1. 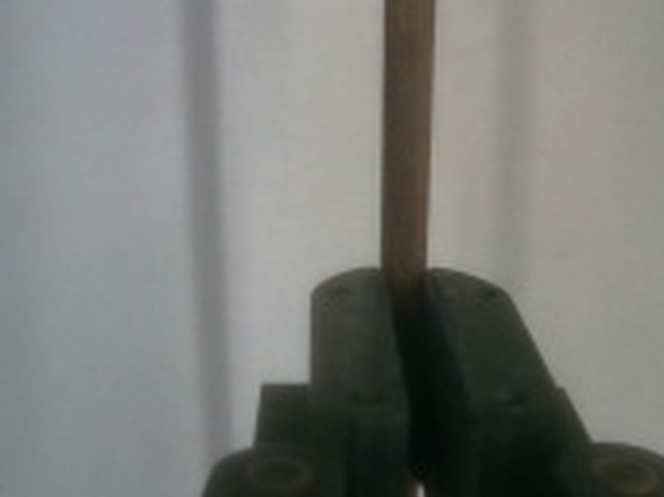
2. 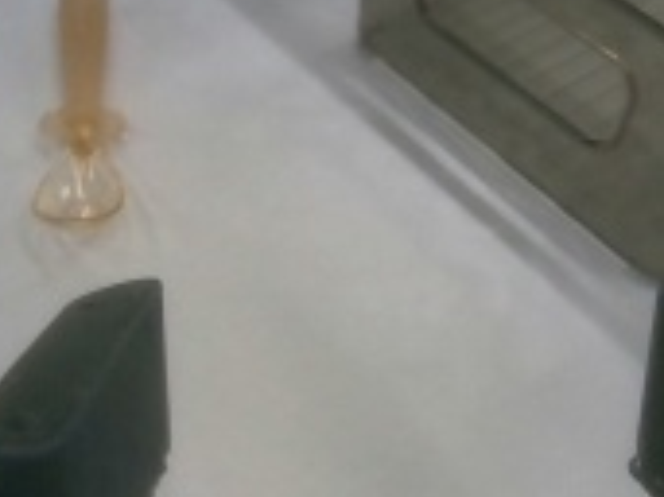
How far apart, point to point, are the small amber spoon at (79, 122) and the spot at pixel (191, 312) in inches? Roughly 3.3 in.
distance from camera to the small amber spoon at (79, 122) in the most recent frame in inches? Depth: 11.0 in.
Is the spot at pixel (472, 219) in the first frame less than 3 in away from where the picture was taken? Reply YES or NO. NO
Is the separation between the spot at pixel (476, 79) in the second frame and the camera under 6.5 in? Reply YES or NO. NO
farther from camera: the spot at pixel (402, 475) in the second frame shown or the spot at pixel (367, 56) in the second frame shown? The farther one is the spot at pixel (367, 56) in the second frame shown.
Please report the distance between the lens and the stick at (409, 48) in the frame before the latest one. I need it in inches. Roughly 3.4 in from the viewpoint.
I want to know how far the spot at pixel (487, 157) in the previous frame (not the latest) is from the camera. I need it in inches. The spot at pixel (487, 157) in the previous frame (not the latest) sits about 6.9 in away.
